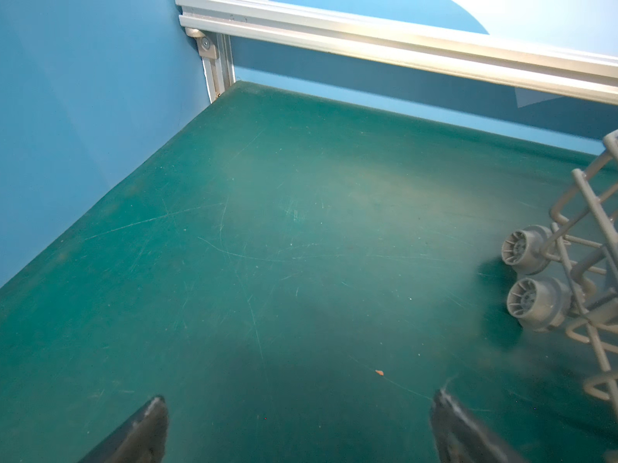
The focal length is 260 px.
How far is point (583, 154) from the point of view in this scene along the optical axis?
1.086 ft

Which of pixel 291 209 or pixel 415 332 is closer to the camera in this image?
pixel 415 332

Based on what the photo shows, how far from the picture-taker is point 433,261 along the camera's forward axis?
0.700ft

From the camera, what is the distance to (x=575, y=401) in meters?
0.154

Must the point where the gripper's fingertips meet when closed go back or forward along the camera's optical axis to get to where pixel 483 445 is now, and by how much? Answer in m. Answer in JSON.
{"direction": "back", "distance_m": 0.029}

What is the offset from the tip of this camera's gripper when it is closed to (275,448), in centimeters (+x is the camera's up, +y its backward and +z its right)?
(-4.6, -3.7, -1.3)

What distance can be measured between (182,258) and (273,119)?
0.698 feet

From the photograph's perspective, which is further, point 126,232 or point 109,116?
point 109,116

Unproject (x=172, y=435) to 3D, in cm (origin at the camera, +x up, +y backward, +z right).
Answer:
(-5.5, -6.8, -4.0)

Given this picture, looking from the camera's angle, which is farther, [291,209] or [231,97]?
[231,97]

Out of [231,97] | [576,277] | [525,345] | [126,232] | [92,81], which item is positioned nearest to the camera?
[576,277]

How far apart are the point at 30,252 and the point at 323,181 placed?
0.863 ft

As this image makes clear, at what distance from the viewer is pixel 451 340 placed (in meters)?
0.172

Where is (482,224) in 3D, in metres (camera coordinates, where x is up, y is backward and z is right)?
(0.004, -0.246, 0.158)

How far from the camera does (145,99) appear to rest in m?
0.312

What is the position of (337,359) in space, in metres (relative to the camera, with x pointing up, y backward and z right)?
(-0.076, -0.157, 0.017)

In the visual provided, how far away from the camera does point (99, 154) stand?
26.3cm

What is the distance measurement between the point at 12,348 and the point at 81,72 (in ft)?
0.744

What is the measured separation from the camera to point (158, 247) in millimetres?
200

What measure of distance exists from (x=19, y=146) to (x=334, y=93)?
0.334 metres

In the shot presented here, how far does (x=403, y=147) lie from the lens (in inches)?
12.46

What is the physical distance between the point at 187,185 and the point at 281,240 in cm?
11.2

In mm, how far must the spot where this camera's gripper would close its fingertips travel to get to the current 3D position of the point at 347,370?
74

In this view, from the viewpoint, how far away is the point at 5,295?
0.166m

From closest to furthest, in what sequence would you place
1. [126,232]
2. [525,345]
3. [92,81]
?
[525,345] → [126,232] → [92,81]

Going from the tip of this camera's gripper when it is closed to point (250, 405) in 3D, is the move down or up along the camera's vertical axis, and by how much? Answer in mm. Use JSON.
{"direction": "down", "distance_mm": 32}

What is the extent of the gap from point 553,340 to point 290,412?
18.4cm
